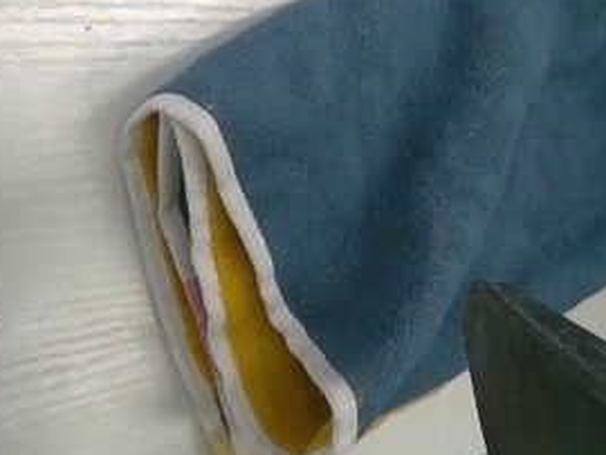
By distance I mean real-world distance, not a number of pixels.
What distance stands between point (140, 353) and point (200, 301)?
0.03 m

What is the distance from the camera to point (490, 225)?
0.910ft

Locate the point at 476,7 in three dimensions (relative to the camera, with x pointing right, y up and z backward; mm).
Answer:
(51, 65, -261)

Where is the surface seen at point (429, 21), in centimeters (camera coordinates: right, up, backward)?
(3.7, 6.1, -25.8)

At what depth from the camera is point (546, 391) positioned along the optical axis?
0.12 meters

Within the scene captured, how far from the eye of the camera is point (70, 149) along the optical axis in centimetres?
21.8

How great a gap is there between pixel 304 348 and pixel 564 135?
0.444ft

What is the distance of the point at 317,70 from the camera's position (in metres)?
0.24

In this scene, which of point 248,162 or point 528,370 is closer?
point 528,370

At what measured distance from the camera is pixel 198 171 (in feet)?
0.69

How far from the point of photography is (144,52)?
228mm

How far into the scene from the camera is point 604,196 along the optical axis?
12.51 inches

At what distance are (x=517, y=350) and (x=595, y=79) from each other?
8.19 inches

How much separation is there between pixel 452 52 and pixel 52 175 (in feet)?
0.40

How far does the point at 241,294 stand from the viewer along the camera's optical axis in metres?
0.22

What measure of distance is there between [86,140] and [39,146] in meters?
0.01

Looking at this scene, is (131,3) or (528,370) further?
(131,3)

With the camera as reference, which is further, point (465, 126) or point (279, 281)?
point (465, 126)

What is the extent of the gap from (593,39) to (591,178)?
48 mm

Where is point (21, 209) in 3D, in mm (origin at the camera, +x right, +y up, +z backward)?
(-69, 4, -212)

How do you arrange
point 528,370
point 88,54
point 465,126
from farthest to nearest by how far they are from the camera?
1. point 465,126
2. point 88,54
3. point 528,370

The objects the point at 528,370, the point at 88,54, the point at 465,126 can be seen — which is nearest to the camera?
the point at 528,370

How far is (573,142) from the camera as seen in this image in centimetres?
30.6
